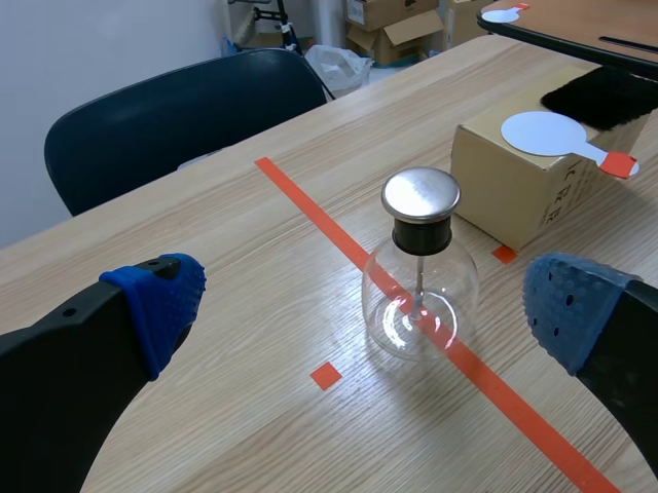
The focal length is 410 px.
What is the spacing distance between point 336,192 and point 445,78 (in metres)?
0.310

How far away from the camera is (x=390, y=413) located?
31.0cm

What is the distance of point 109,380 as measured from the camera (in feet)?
0.265

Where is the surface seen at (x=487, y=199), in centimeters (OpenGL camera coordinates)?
(15.1, 5.3, -39.1)

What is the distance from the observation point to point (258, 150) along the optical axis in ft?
1.850

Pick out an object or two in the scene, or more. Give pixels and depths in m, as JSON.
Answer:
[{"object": "flask", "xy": [419, 299], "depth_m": 0.287}]

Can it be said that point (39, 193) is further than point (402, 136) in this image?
Yes

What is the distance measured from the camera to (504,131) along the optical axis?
1.180 feet

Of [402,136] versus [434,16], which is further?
[434,16]

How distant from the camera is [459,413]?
0.996 feet

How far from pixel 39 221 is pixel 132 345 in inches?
52.42

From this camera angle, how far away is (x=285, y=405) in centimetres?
32.4

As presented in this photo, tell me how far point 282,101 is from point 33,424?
0.649 metres

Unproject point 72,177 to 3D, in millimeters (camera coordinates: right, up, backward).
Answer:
(-360, 108, -553)

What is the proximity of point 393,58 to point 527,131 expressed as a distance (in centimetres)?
204.5

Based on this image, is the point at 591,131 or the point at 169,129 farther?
the point at 169,129

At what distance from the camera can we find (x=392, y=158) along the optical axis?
1.690 ft

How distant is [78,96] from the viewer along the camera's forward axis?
111.2 centimetres
